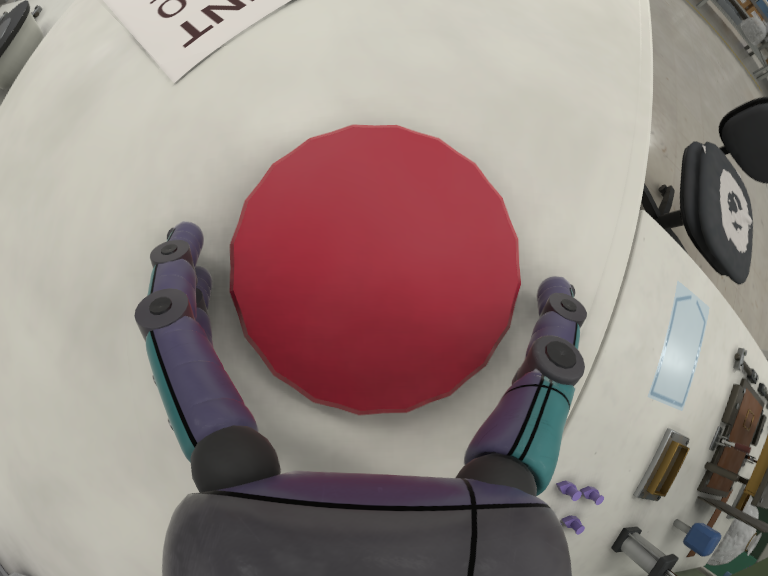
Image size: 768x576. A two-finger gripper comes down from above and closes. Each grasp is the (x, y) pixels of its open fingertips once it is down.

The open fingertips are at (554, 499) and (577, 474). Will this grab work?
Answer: Yes

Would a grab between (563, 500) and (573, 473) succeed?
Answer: Yes

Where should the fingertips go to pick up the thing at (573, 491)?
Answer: [[564, 499], [569, 475]]

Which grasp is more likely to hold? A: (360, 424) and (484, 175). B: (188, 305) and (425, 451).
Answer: A

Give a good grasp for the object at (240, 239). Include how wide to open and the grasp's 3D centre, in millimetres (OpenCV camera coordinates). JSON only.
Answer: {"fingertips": [[229, 233], [470, 384]], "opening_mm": 90, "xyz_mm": [-10, 7, 98]}

